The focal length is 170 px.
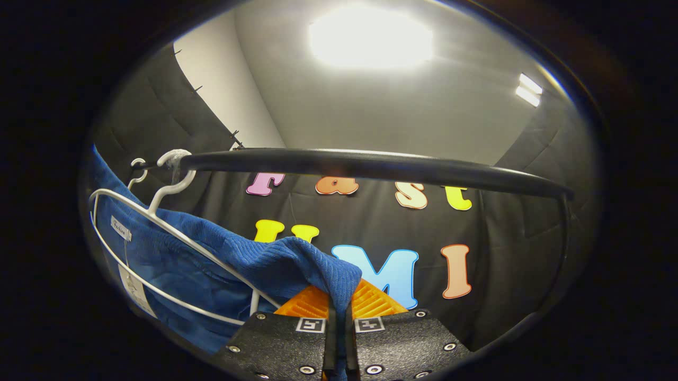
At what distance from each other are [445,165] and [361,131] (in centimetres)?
243.9

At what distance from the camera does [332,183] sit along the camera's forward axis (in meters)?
0.87

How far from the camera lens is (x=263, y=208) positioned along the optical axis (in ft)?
2.57

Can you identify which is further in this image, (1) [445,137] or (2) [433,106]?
(1) [445,137]

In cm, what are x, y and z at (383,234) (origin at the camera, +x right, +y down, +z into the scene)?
(17.7, 18.8, 65.9)

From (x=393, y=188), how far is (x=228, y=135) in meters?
1.30

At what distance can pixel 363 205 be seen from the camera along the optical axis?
768 millimetres

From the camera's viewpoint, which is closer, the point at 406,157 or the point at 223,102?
the point at 406,157

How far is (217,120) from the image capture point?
36.64 inches

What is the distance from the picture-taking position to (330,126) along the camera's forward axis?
89.63 inches

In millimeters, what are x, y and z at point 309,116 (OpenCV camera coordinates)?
(-438, -1247, 2137)

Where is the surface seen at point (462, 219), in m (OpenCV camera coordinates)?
(0.595, 0.139, 0.664)

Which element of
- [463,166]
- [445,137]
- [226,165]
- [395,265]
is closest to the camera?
[463,166]

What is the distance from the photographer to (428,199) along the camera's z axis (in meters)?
0.77

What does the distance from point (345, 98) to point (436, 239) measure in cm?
200.5

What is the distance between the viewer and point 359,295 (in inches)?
3.82

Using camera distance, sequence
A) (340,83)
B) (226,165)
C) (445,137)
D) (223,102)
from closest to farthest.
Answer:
(226,165), (223,102), (340,83), (445,137)

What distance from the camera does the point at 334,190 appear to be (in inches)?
32.89

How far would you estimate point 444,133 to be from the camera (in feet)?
6.38

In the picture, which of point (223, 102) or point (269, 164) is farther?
point (223, 102)

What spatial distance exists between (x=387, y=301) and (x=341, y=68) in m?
2.13

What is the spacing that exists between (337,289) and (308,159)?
94mm

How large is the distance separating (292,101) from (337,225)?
2.09 m
